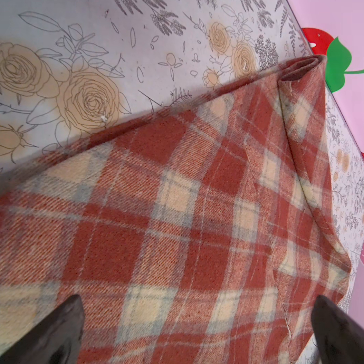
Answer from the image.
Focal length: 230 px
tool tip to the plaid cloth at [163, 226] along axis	10.3 cm
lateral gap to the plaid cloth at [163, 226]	left by 2.9 cm
